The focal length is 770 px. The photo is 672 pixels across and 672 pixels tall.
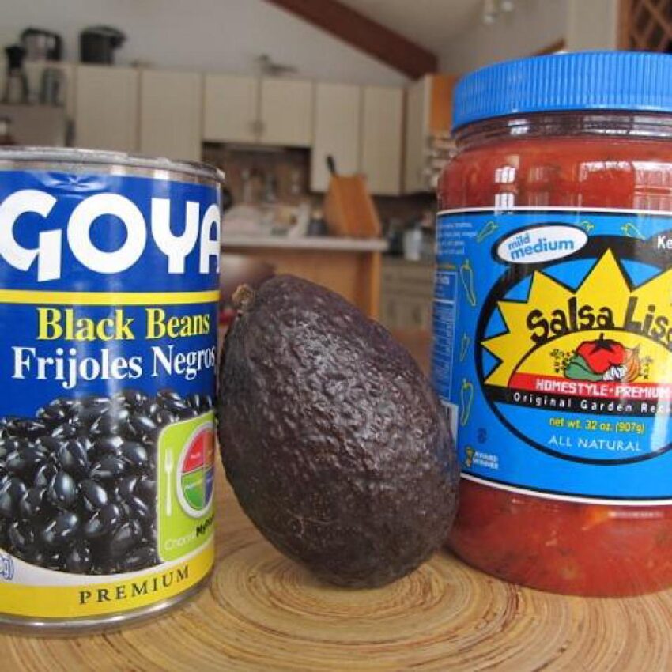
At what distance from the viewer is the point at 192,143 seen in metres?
4.93

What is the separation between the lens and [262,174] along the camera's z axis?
534 cm

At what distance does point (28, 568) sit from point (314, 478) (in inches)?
5.4

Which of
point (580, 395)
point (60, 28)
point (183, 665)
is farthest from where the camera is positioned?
point (60, 28)

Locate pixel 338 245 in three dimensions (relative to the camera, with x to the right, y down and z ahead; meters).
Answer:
(0.01, -0.32, 2.73)

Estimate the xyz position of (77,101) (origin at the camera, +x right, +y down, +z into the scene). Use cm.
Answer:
(-159, -144, 474)

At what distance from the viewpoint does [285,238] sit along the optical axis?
2.76 metres

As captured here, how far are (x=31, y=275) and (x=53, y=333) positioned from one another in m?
0.03

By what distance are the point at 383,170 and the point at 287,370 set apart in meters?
4.90

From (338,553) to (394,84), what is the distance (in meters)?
5.25

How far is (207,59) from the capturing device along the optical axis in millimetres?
5035

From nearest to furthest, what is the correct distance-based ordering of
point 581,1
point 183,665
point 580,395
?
point 183,665
point 580,395
point 581,1

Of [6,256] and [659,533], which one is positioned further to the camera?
[659,533]

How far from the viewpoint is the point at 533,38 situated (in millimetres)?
3822

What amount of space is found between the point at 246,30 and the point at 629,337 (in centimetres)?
514

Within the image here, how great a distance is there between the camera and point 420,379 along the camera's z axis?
1.36ft

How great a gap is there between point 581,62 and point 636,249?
0.10m

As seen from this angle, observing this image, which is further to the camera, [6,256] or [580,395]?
[580,395]

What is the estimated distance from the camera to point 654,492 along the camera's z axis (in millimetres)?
411

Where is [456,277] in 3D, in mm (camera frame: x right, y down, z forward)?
(71, -35, 454)

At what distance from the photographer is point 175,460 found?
38 cm

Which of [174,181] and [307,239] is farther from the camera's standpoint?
[307,239]

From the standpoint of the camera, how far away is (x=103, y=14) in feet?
16.0
